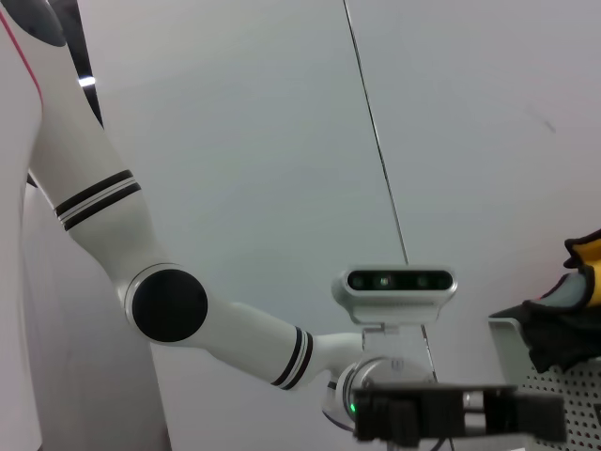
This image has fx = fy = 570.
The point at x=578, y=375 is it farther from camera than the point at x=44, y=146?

Yes

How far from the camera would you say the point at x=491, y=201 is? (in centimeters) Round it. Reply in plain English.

From the viewpoint of this photo, the point at x=491, y=201 is 78 cm away.

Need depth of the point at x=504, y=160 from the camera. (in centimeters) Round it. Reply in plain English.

The point at x=504, y=160 appears at a camera distance of 78 cm.

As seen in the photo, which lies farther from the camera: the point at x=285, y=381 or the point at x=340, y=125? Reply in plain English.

Between the point at x=285, y=381 and the point at x=340, y=125, the one lying at greater depth is the point at x=340, y=125.

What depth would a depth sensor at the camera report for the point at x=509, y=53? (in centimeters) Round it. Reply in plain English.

Looking through the camera, the point at x=509, y=53 is about 78 cm away.

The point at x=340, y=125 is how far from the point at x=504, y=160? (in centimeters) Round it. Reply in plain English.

The distance from the point at x=504, y=160 to the point at x=340, y=125 is 23 cm.

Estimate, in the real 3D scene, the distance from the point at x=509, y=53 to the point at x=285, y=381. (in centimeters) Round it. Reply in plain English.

Going straight from the point at x=509, y=53 to the point at x=285, y=381 covers 54 cm.

